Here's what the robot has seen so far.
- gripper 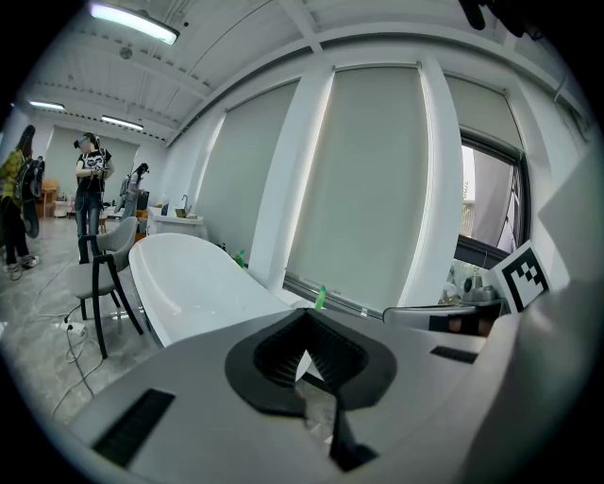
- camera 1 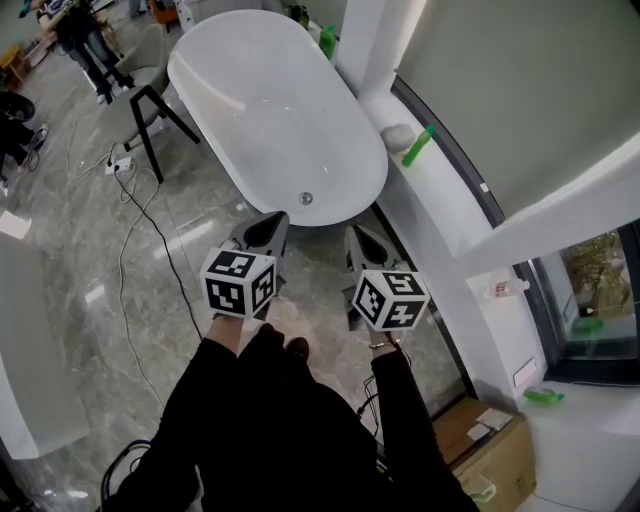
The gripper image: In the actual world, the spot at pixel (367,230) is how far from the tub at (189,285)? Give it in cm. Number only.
129
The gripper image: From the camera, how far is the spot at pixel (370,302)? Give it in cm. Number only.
72
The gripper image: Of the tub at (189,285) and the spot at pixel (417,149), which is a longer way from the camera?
tub at (189,285)
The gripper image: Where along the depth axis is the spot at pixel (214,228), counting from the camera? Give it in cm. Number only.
142
